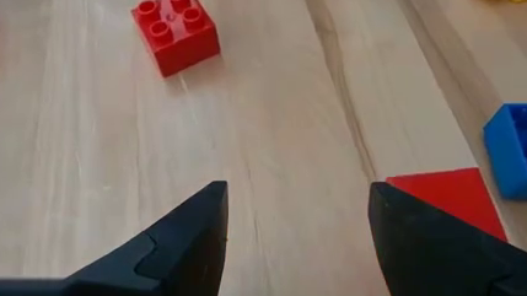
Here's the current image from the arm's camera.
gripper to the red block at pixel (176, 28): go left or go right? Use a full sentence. Compared with the jaws, the red block at pixel (176, 28) is off to the left.
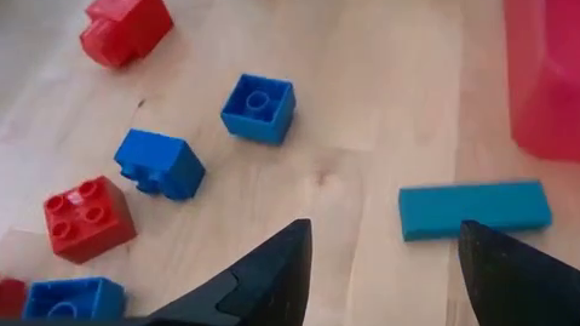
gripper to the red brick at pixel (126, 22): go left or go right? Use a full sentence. Compared with the jaws, the red brick at pixel (126, 22) is off to the left.
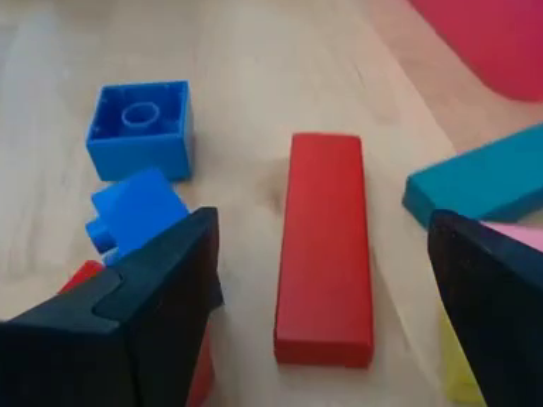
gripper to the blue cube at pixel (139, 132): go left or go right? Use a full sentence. Compared with the jaws, the blue cube at pixel (139, 132) is off to the left.
